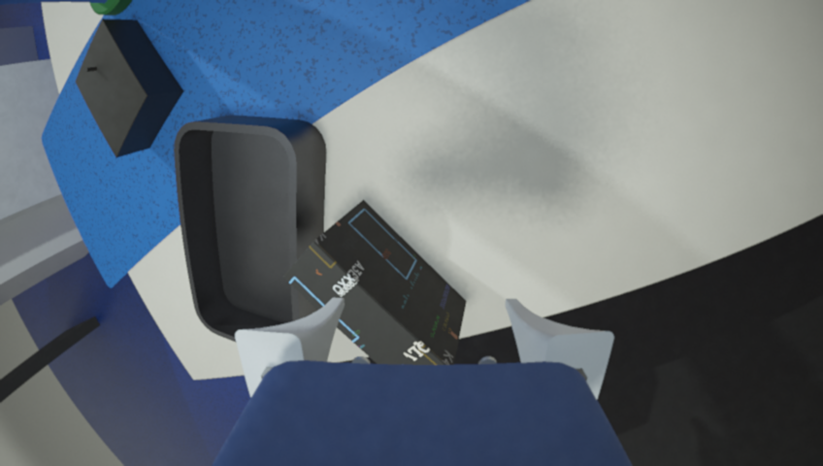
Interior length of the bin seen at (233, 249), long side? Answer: 18.4 cm
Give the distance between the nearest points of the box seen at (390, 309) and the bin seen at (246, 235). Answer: 1.0 cm
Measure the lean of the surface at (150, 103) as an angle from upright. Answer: 0 degrees
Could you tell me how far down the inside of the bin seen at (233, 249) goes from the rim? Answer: 4.1 cm
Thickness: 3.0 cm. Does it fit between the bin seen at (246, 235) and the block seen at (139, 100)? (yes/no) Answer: yes
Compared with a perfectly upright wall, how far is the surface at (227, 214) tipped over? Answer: 90 degrees
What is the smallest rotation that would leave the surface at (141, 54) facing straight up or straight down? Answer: 90 degrees
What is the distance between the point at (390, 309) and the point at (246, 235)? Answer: 17.3 cm
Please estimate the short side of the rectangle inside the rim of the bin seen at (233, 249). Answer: 10.6 cm
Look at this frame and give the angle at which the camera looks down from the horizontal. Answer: 65 degrees
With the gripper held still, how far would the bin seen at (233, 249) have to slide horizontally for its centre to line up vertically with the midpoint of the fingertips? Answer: 16.8 cm
